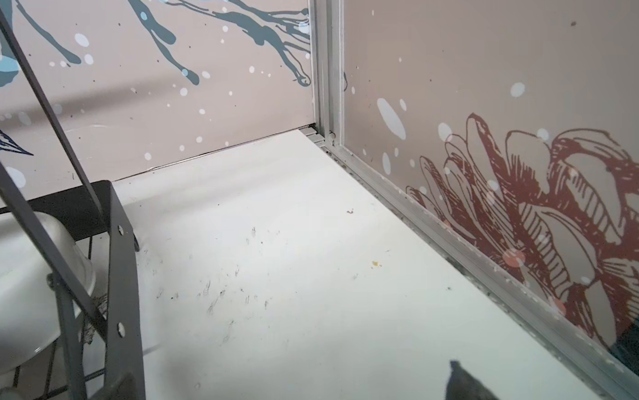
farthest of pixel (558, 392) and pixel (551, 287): Pixel (551, 287)
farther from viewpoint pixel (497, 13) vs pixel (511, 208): Pixel (511, 208)
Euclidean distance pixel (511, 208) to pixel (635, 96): 11.4cm
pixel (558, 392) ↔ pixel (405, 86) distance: 29.2cm
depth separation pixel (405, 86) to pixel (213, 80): 7.4cm
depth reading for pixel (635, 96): 19.9cm
